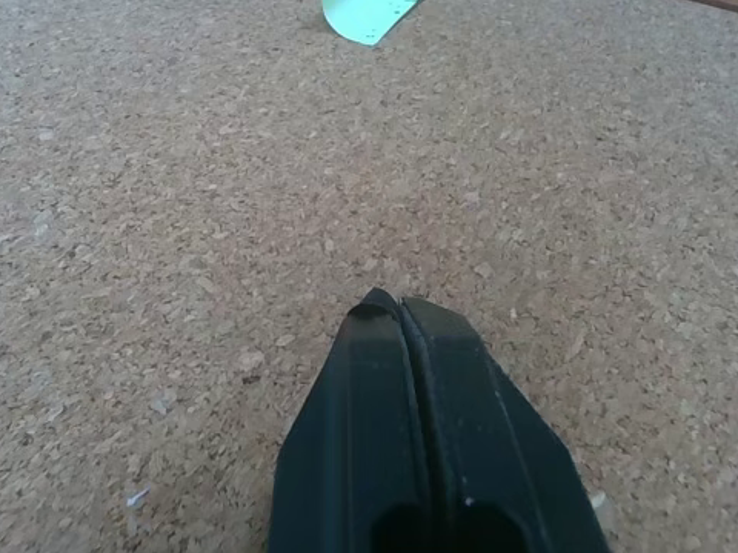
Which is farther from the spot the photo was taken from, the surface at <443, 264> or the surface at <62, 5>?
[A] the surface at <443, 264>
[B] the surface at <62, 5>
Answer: [B]
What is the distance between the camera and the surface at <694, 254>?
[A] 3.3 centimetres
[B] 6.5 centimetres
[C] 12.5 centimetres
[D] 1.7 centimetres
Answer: [C]
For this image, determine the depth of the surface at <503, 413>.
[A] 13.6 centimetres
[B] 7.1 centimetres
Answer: [B]
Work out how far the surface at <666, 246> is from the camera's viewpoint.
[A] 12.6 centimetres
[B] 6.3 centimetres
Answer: [A]
